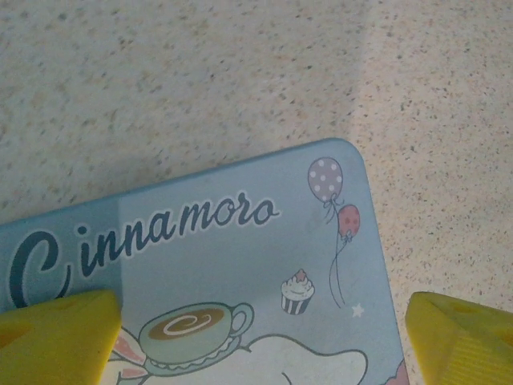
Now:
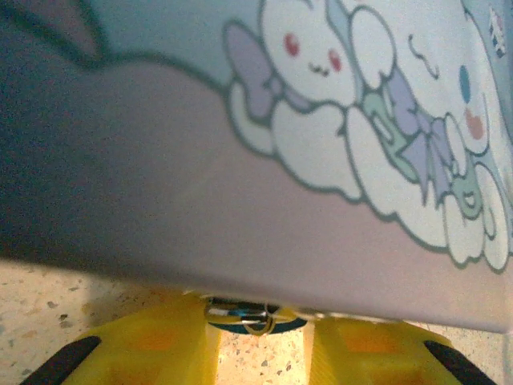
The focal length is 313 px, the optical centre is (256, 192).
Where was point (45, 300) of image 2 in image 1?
out of view
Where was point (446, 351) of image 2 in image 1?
on the gripper
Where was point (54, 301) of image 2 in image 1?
out of view
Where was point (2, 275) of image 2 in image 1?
out of view
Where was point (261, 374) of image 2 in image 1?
out of view
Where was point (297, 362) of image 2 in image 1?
out of view
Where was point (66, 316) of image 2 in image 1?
out of view
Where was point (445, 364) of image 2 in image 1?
on the gripper
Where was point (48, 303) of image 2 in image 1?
out of view
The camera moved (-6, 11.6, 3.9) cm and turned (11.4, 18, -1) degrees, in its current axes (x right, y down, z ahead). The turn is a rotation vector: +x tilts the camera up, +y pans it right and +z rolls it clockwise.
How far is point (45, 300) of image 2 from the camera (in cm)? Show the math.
Same point in image 1: out of view, so can't triangulate
Depth ≈ 7.5 cm
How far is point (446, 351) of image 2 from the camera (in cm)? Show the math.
Same point in image 1: it moves with the camera, so can't triangulate
Depth ≈ 5.9 cm
